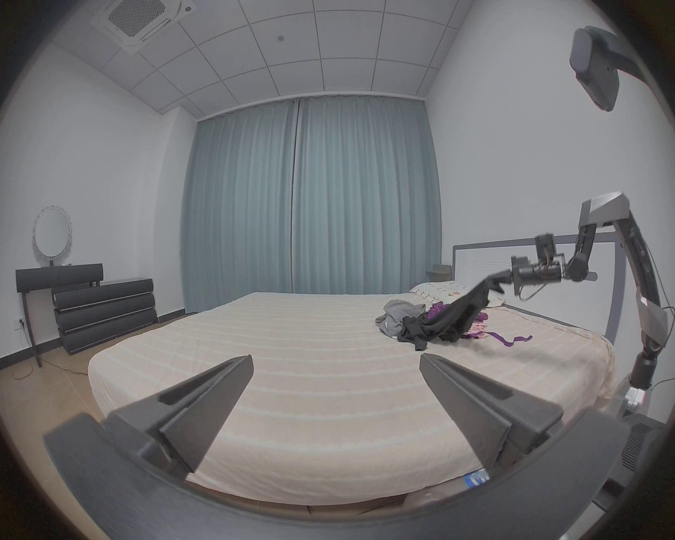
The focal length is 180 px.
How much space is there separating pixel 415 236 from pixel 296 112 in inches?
83.86

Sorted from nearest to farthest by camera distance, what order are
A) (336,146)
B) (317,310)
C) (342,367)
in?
(342,367), (317,310), (336,146)

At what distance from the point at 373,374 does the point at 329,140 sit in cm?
229.5

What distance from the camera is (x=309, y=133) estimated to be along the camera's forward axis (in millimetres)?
1860

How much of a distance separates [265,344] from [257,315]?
378mm

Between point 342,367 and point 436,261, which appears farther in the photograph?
point 436,261

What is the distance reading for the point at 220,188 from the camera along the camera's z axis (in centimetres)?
193.8

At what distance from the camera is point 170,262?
73.30 inches

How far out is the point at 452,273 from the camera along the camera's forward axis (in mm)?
1617

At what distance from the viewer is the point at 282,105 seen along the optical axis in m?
1.841

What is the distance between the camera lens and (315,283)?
1.970 metres

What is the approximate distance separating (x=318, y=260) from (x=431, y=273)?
4.165ft

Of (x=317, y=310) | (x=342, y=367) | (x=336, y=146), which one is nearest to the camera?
(x=342, y=367)

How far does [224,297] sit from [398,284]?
207.7 centimetres

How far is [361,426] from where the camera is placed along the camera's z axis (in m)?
0.292

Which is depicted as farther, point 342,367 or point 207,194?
point 207,194

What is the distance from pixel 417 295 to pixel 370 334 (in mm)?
942

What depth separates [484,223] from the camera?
118.5cm

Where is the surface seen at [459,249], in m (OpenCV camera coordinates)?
(1.152, -0.190, 1.511)

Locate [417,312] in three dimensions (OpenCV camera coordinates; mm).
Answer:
(392, 204, 833)

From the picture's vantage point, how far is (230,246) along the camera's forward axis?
6.484ft

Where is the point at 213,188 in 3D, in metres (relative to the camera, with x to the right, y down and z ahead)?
(-1.579, -1.047, 1.942)
